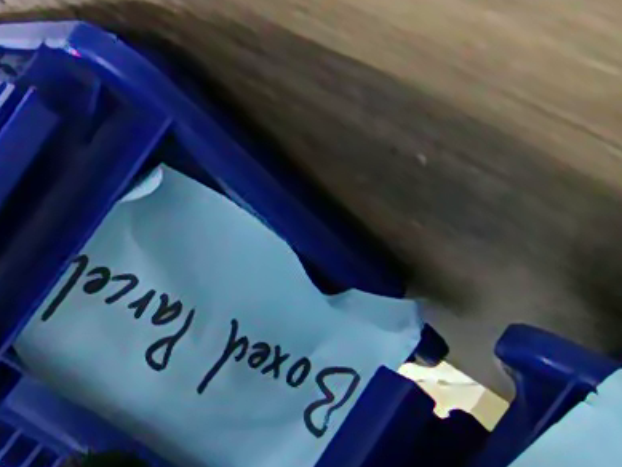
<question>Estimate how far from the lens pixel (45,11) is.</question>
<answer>33.1 cm</answer>
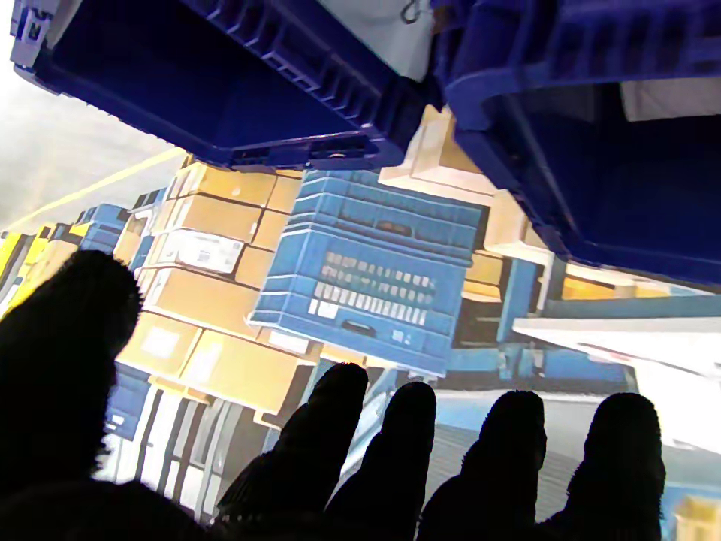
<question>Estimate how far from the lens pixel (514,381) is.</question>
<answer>35.3 cm</answer>
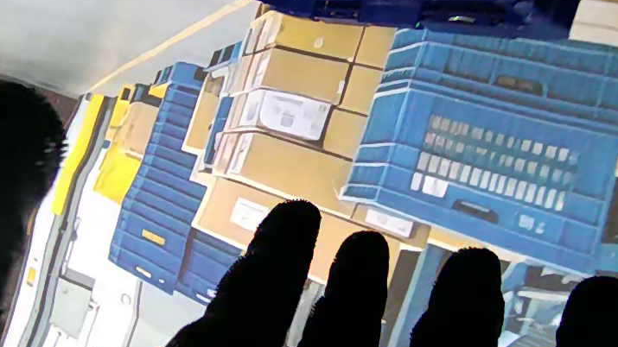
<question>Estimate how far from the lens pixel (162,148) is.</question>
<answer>49.8 cm</answer>
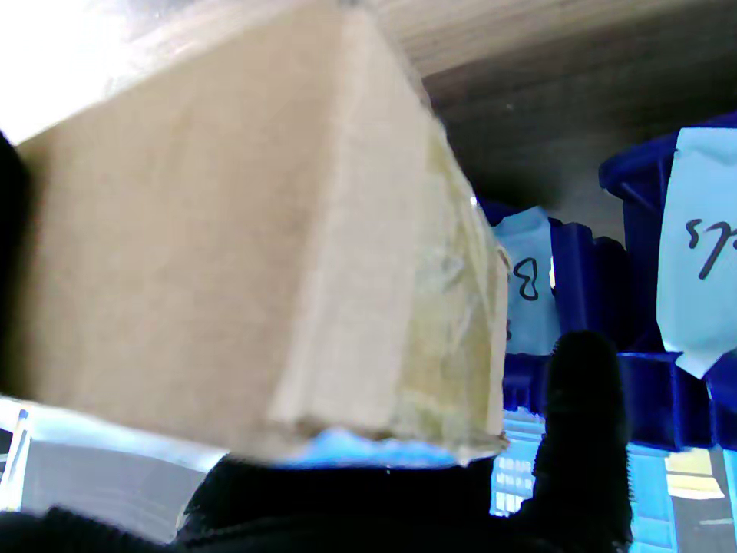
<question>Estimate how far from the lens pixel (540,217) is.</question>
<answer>28.4 cm</answer>
